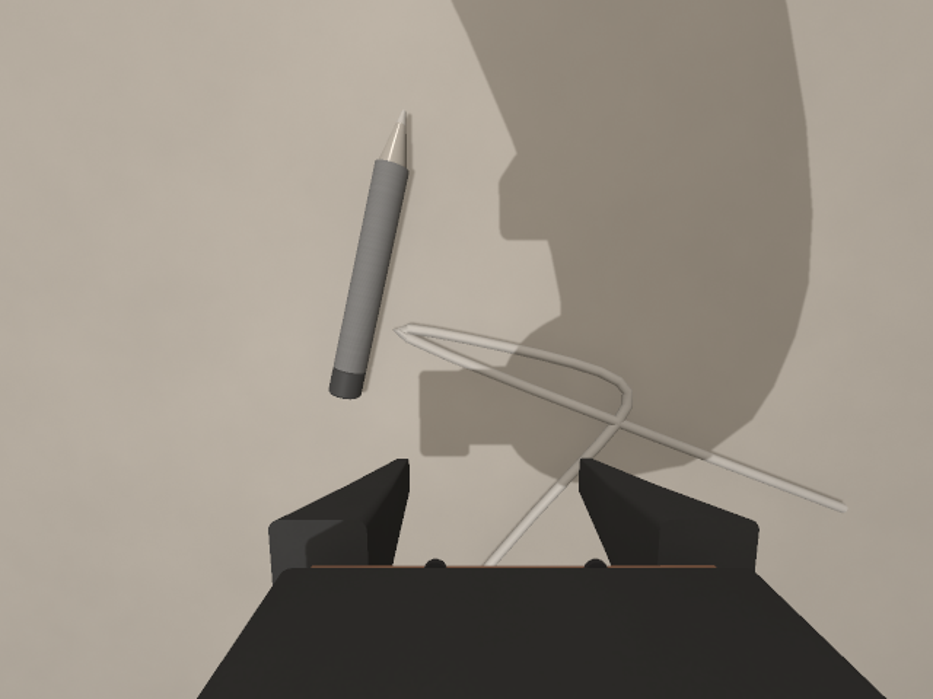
**Can you tell me how I should move the hand, sideways, vertically and forward or back, to get to the marker? (Unit: centimeters) Roughly is fine.**
left by 5 centimeters, up by 8 centimeters and forward by 3 centimeters

**sideways + vertical offset from gripper axis to pixel (531, 520)
(Unit: centimeters) Roughly is fine.**
right by 2 centimeters and down by 4 centimeters

**According to the camera on the gripper, do we move up or down to point at pixel (526, 517)?**
down

**Lateral offset, tool tip to pixel (526, 517)? (Unit: centimeters) Roughly is fine.**
right by 2 centimeters

